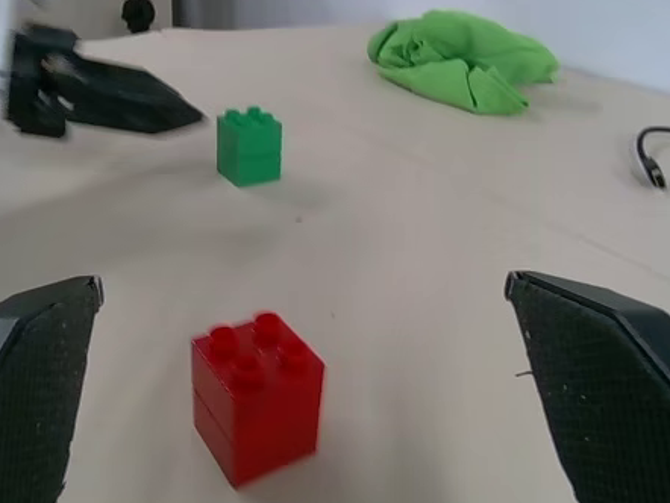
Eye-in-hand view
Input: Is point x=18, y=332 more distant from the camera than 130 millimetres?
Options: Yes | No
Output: No
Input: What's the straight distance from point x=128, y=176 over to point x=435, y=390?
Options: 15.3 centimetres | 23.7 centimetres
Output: 23.7 centimetres
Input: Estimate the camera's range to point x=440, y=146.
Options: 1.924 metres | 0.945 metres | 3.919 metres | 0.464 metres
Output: 0.464 metres
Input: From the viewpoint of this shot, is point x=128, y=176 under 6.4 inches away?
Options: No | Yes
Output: No
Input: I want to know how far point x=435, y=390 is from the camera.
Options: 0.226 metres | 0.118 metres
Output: 0.226 metres
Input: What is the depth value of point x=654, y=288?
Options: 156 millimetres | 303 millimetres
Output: 303 millimetres
